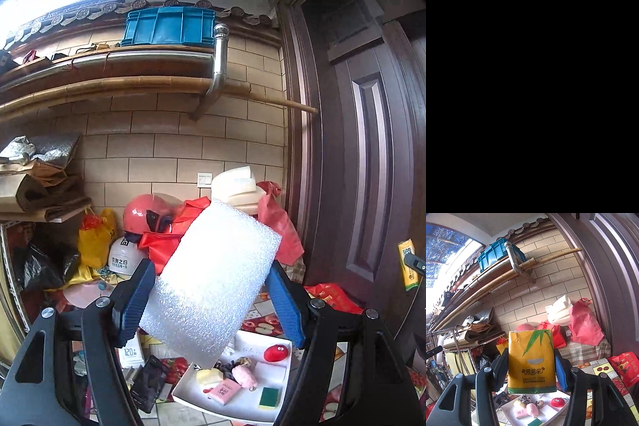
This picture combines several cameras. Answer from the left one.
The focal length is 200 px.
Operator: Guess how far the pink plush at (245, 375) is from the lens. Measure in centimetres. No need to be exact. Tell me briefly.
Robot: Depth: 37 centimetres.
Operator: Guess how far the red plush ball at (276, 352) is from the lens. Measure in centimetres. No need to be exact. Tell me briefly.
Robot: Depth: 44 centimetres.
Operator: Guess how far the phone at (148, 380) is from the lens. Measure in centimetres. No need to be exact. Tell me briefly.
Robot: Depth: 34 centimetres.
